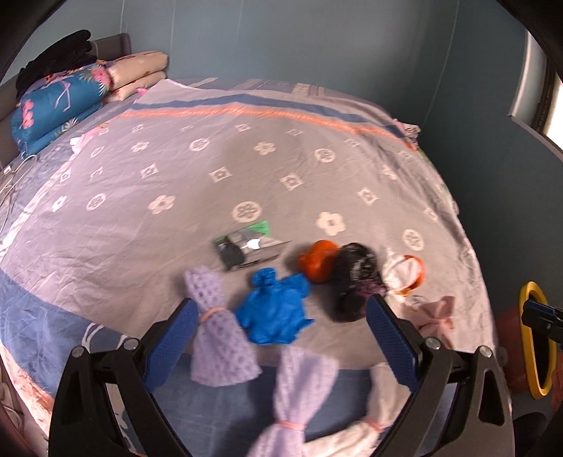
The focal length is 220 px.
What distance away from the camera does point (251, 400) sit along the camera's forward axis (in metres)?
0.163

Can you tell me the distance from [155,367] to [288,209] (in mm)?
306

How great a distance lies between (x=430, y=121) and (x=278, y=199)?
4.958 ft

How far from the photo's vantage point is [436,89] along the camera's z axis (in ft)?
3.147

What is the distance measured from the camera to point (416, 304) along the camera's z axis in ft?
0.732

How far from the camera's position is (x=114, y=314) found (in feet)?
0.622

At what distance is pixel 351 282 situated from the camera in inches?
8.55

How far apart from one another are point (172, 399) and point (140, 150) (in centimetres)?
50.0

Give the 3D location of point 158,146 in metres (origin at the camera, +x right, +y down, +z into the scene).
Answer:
(-0.289, -0.217, 0.416)

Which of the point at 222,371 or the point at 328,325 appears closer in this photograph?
the point at 222,371

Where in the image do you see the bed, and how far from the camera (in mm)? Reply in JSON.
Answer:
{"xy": [176, 176], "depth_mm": 365}

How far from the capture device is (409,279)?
24.4 cm

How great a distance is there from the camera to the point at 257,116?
546 millimetres

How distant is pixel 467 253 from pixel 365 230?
24.3 centimetres

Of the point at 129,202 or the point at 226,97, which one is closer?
the point at 129,202

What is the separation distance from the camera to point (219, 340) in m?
0.175

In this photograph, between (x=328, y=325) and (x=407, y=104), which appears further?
(x=407, y=104)

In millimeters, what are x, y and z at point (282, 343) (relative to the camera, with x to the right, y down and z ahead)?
(1, 109, 207)
